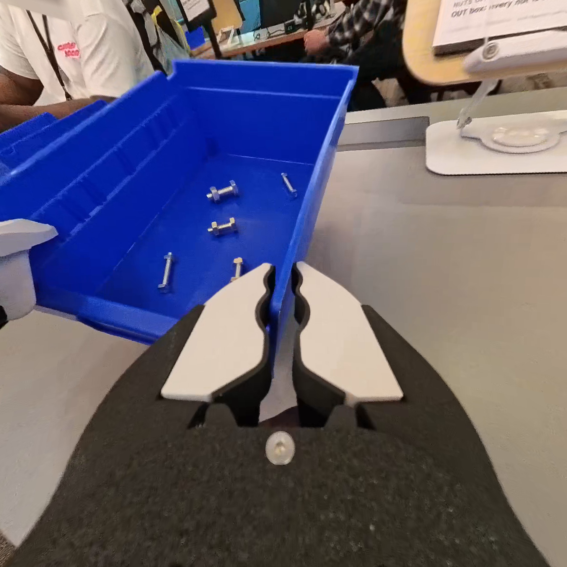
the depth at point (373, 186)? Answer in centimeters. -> 35.3 cm
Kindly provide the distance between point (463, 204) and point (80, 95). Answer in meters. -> 1.209 m
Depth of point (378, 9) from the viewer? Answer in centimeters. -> 105.5 cm
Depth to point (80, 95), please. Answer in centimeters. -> 82.9 cm
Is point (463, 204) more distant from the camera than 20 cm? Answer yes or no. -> yes
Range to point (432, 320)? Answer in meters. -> 0.214 m
